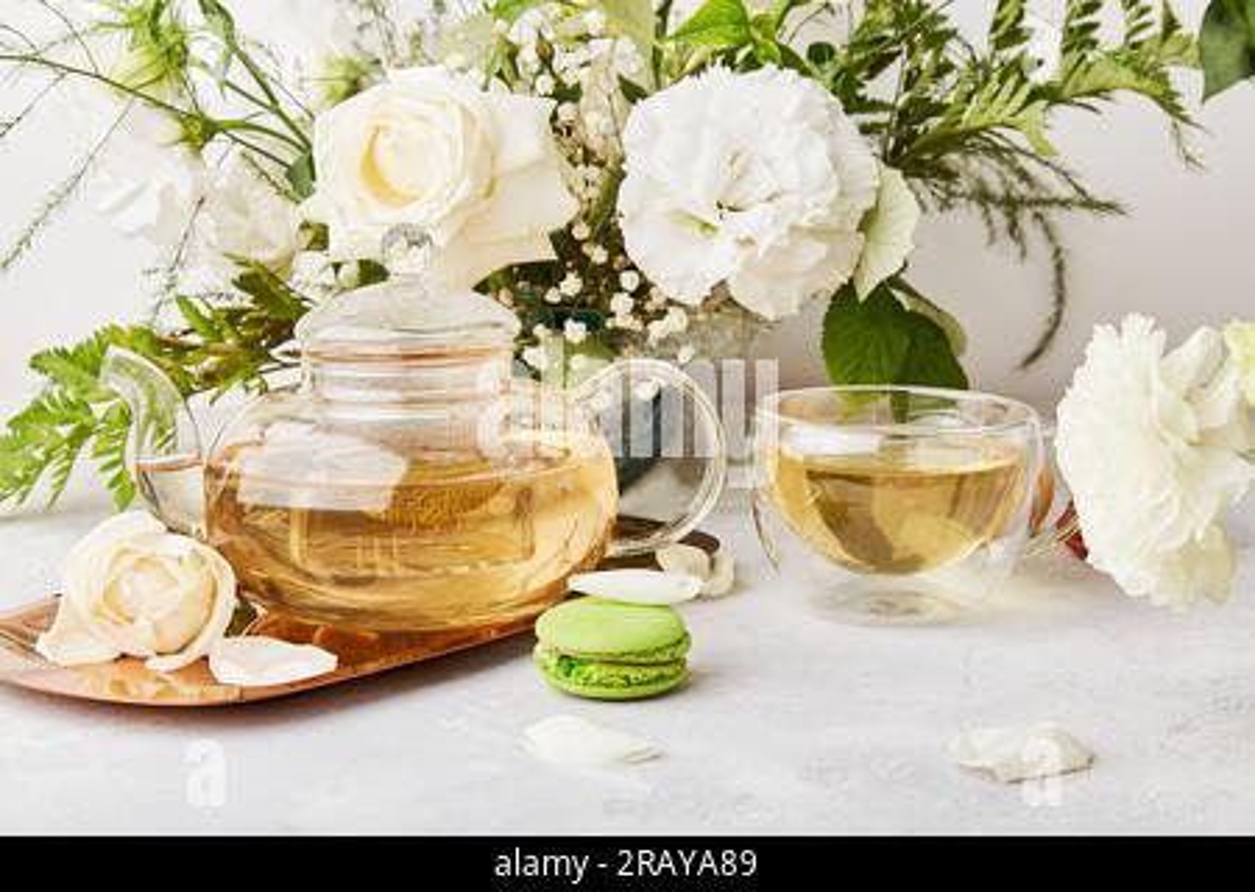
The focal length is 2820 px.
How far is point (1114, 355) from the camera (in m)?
0.79
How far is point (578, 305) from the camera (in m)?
1.03
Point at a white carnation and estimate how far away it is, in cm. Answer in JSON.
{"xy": [746, 190], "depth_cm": 92.7}
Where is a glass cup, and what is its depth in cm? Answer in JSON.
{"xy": [896, 497], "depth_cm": 87.7}
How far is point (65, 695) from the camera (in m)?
0.81
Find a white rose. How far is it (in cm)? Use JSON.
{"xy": [442, 174], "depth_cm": 92.7}
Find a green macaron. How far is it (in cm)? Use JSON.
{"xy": [612, 648], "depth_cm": 81.1}
